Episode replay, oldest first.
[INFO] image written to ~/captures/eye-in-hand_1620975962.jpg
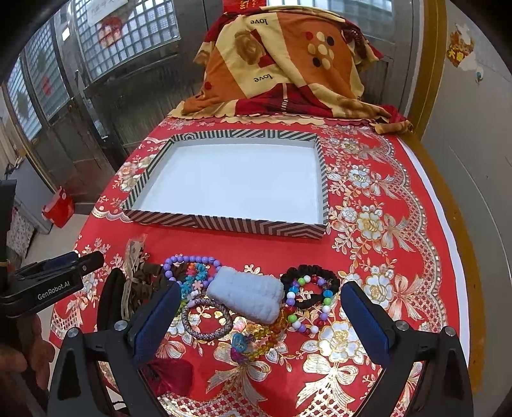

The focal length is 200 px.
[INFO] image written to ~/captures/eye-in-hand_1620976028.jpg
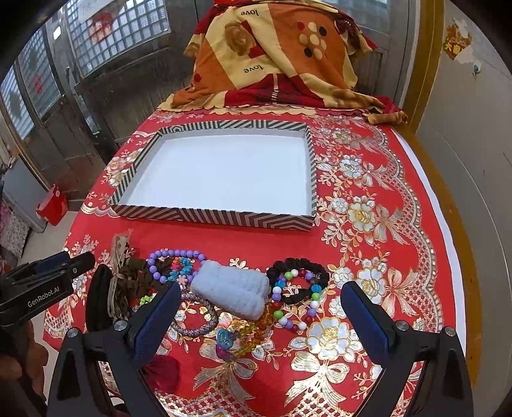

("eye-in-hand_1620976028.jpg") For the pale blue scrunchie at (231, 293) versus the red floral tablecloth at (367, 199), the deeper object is the red floral tablecloth.
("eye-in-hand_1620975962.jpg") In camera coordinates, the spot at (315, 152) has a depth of 36 cm.
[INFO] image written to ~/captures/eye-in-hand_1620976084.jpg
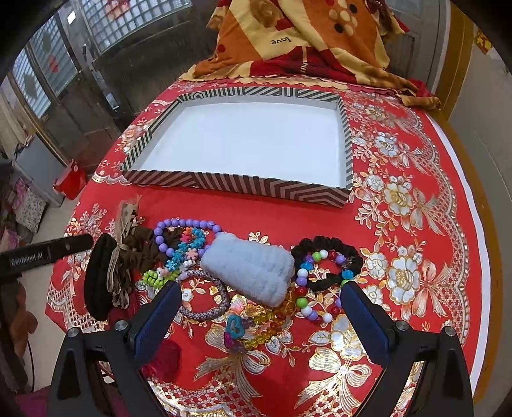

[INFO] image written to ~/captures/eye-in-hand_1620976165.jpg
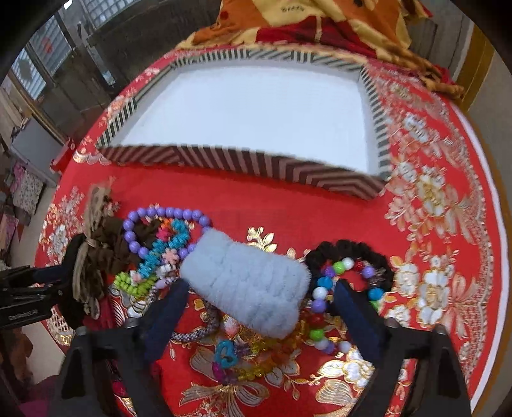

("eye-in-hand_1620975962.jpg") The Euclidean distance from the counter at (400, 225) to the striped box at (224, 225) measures 28 cm.
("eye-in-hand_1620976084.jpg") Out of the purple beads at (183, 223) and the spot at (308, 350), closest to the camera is the spot at (308, 350).
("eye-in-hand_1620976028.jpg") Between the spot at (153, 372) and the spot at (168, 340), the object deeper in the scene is the spot at (168, 340).
